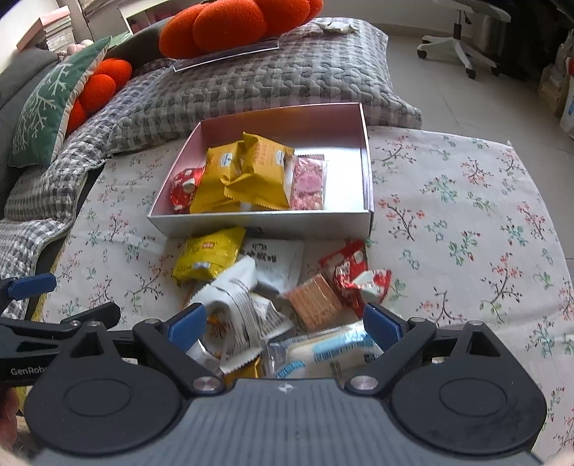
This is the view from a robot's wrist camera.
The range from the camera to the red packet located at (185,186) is 11.8 in.
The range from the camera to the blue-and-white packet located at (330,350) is 7.7 in.
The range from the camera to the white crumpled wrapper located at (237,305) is 7.8 in.
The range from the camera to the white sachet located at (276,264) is 10.1 in.
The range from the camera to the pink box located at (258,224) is 10.5 in.
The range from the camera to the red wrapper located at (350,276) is 8.7 in.
